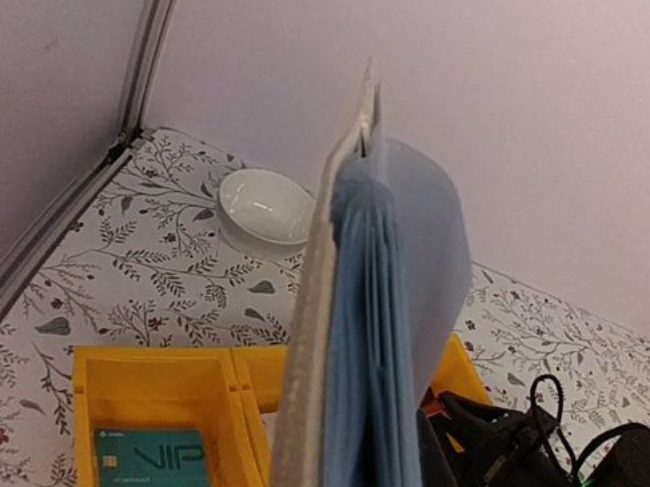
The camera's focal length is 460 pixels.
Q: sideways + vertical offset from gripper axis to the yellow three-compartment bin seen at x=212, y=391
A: Left 4.9 inches and down 7.4 inches
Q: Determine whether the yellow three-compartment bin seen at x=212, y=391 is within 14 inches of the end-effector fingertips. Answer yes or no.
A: Yes
